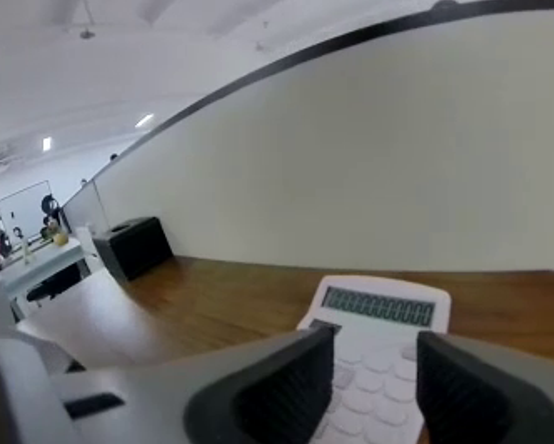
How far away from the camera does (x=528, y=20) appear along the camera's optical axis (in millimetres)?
91

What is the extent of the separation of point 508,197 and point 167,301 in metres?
0.463

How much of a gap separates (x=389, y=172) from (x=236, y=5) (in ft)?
15.408

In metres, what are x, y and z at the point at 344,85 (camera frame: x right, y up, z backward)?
(0.057, 0.131, -0.217)

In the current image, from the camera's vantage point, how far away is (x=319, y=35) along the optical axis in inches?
152.43

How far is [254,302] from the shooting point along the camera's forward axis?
0.316 meters

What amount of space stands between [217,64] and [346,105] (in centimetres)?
551.5

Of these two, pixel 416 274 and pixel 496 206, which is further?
pixel 416 274

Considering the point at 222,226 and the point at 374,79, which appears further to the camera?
the point at 222,226

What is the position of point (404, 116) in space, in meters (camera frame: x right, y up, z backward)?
(0.108, 0.096, -0.191)

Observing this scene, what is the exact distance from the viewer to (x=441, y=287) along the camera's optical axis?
20.8 centimetres

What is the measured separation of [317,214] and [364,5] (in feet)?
14.747

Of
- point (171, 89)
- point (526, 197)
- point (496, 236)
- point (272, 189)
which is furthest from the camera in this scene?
point (171, 89)

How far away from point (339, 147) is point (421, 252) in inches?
5.62

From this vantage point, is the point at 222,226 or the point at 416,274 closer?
the point at 416,274

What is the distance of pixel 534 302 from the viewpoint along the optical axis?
0.434 feet

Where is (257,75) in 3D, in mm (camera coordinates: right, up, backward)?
(-31, 167, -279)

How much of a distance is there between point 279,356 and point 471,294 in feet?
0.657

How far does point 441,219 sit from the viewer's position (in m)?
0.206

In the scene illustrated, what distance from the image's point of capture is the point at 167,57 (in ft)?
13.265

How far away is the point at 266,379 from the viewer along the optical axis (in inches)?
2.81

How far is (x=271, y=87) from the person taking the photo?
27.3 centimetres

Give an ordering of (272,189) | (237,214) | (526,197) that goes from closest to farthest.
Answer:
1. (526,197)
2. (272,189)
3. (237,214)
